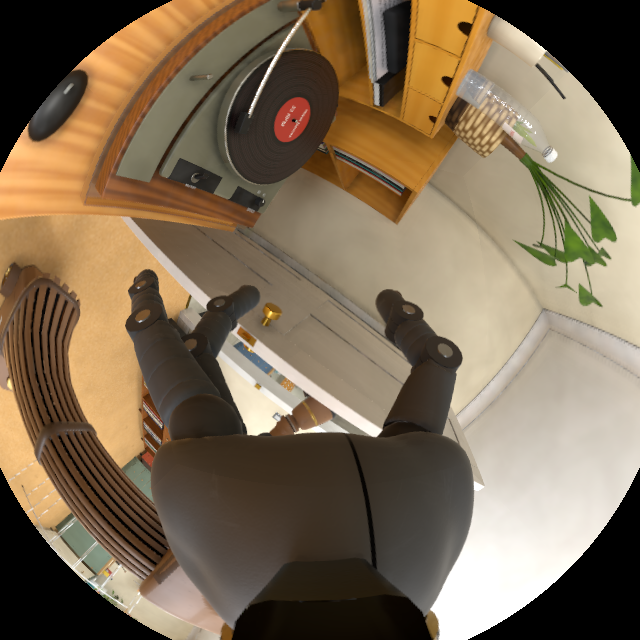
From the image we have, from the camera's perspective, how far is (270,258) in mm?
1241

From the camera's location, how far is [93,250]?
58.1 centimetres

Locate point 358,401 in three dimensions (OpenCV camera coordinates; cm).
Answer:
(10.2, 21.6, 52.7)

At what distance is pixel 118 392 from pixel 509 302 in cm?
329.5

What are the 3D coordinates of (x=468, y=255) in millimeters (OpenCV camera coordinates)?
(939, -408, 1071)

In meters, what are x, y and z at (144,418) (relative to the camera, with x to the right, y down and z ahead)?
(-2.031, 1.140, 1.673)

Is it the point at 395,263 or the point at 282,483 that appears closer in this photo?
the point at 282,483

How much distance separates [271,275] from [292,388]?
3.758 metres

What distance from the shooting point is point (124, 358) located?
1.202 metres

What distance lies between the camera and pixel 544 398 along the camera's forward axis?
0.707m

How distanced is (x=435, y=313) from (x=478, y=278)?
388mm

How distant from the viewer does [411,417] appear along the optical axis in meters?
0.062

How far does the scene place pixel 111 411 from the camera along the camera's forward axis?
1218 mm

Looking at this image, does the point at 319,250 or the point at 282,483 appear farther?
the point at 319,250

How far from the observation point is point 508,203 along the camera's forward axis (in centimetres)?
60.0

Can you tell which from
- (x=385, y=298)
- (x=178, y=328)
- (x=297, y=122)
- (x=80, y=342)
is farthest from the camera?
(x=178, y=328)

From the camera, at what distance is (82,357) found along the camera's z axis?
75.0 cm

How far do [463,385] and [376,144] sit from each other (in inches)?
61.64

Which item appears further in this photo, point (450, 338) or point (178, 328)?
point (178, 328)

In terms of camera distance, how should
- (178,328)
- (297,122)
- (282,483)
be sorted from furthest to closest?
(178,328), (297,122), (282,483)

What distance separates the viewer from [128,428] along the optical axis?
1606mm

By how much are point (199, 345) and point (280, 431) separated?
26.19 inches

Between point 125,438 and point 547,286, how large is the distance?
14.351 ft
